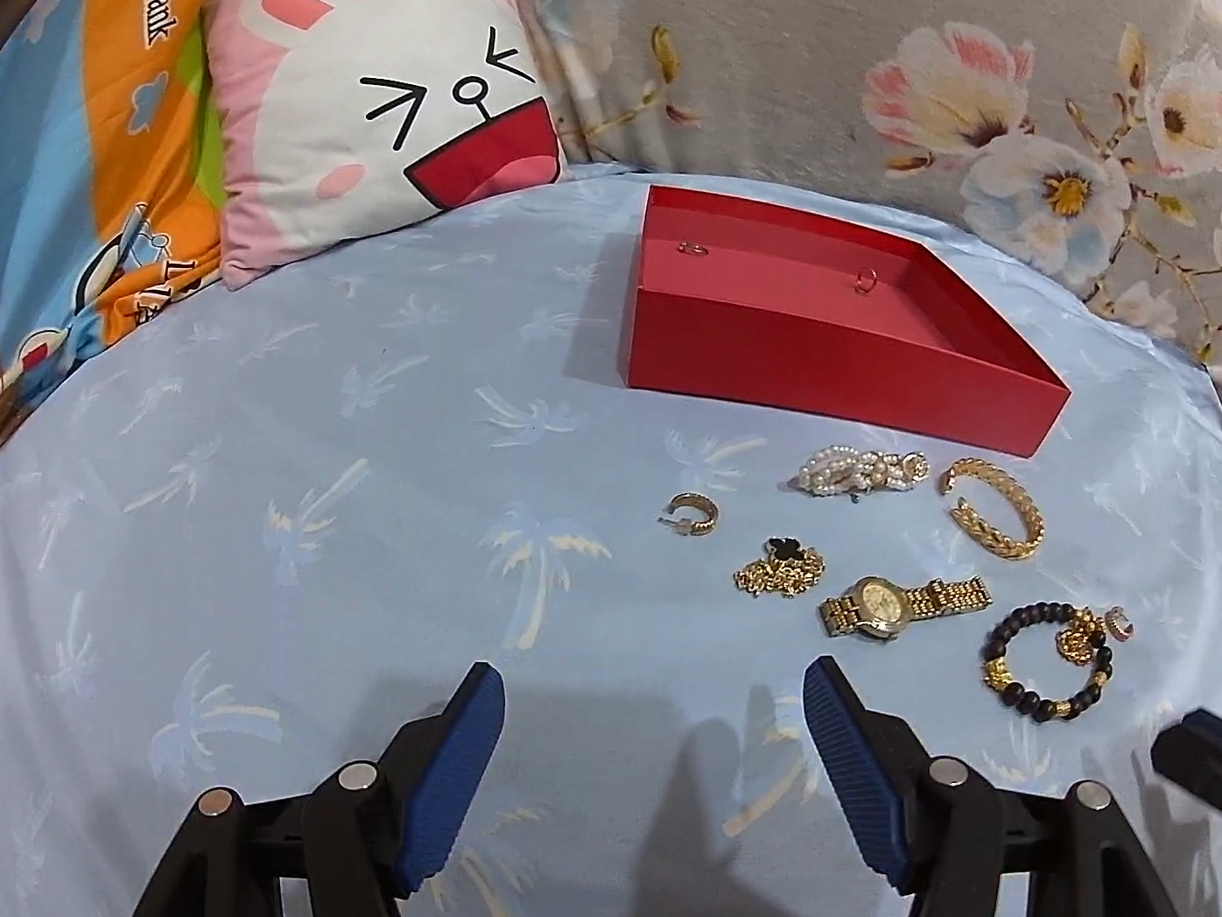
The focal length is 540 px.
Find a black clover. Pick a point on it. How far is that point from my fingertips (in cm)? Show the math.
Where the fingertips would meet: at (649, 664), depth ≈ 13.1 cm
Black clover: at (782, 568), depth ≈ 17.8 cm
Ahead = object depth - fingertip depth = 17.8 - 13.1 = 4.7 cm
Right of the fingertips ≈ 4.5 cm
Down from the fingertips ≈ -2.0 cm
Straight-line distance = sqrt(ahead^2 + right^2 + down^2) = sqrt(4.7^2 + 4.5^2 + (-2.0)^2) = 6.8 cm
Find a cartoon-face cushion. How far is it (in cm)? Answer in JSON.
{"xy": [379, 104], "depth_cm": 29.9}
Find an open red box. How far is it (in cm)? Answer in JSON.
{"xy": [825, 349], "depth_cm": 22.2}
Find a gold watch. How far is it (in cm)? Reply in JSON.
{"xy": [900, 608], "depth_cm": 16.7}
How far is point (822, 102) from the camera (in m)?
0.42
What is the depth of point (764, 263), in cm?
39.3
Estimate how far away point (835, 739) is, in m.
0.10
